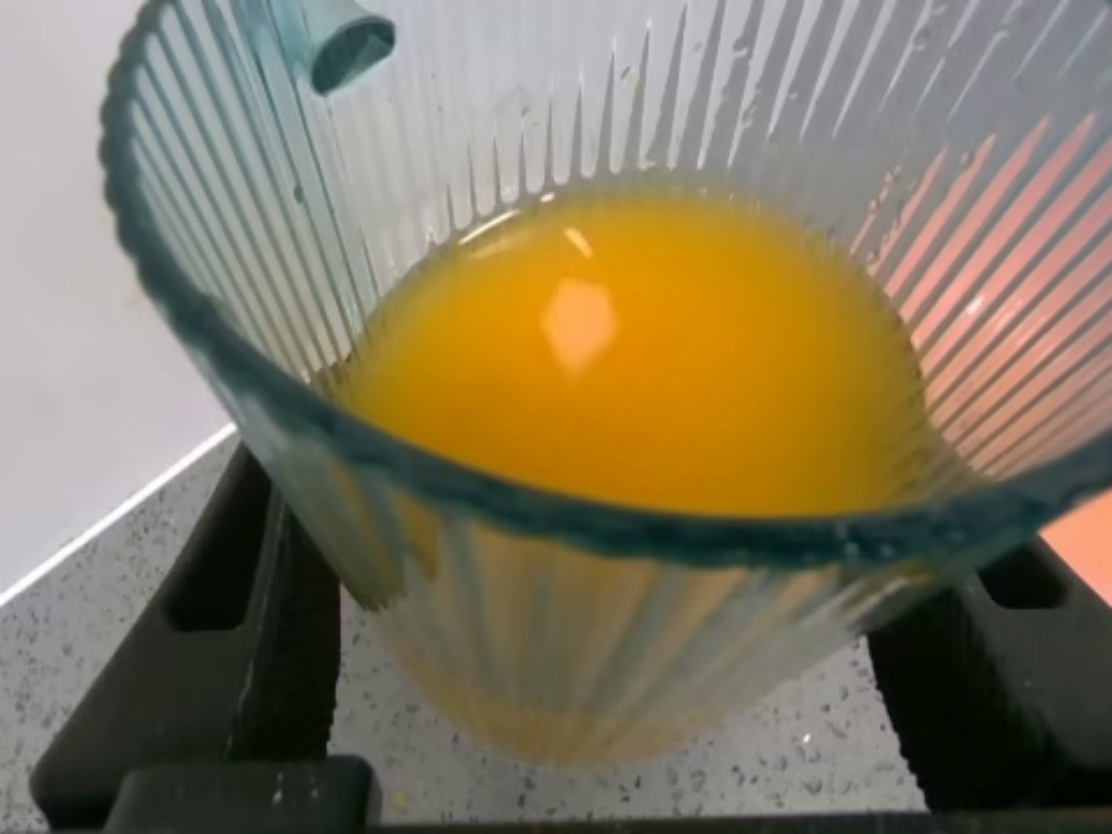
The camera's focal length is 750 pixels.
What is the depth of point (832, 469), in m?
0.10
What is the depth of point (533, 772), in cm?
22.9
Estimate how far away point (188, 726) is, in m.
0.07
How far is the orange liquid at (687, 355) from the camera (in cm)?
10.8
